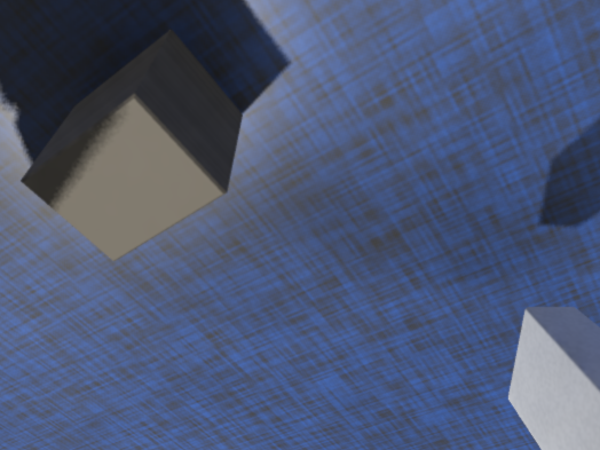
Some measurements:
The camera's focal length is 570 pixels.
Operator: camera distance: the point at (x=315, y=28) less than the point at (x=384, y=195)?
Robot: Yes
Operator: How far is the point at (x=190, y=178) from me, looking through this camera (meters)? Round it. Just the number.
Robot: 0.09
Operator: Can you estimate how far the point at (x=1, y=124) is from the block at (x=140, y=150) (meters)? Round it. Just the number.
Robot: 0.05
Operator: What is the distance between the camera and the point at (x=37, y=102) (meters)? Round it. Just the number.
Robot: 0.11
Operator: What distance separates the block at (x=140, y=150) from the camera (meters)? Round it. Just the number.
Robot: 0.09
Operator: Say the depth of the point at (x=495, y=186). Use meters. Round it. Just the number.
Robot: 0.12
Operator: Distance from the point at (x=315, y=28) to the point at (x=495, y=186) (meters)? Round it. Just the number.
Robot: 0.05
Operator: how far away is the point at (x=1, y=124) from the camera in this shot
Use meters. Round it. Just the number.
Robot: 0.12
